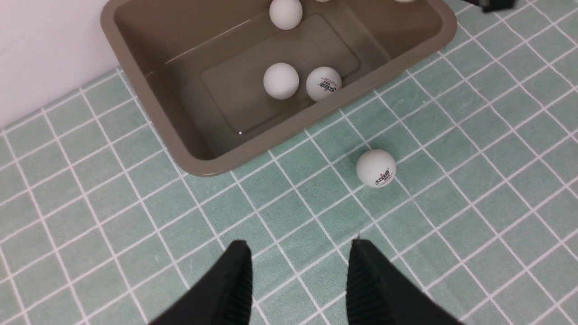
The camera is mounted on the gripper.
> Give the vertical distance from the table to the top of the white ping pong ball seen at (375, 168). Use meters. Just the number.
0.037
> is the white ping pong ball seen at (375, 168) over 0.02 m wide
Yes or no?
Yes
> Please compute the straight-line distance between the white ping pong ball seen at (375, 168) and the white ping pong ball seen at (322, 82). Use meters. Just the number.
0.112
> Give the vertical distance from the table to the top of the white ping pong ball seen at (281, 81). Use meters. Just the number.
0.034
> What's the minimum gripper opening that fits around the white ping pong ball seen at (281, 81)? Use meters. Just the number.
0.041
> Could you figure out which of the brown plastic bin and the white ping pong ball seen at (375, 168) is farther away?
brown plastic bin
